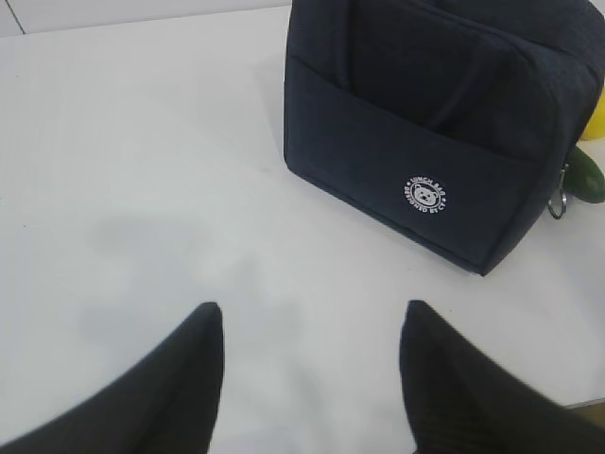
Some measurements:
(1) Camera-to-spot at pixel (60, 362) range?
Solution: 38.3 centimetres
(2) Based on this photo, what's the distance between the spot at pixel (468, 57) and the spot at pixel (190, 427)?
Solution: 24.7 centimetres
(3) Work out how far the spot at pixel (190, 427) is from the camera's viewpoint.
Solution: 9.1 centimetres
(4) Estimate depth: the spot at pixel (468, 57).
Solution: 26.7 centimetres
(5) Tell me how far into the scene the spot at pixel (323, 340) sits, measured from the camera.
Solution: 37.7 centimetres
(6) how much behind the spot at pixel (339, 377) is the spot at pixel (236, 44)
Solution: 28.5 centimetres
(7) What's the range from the camera to the spot at pixel (389, 154)?
Solution: 35.5 centimetres
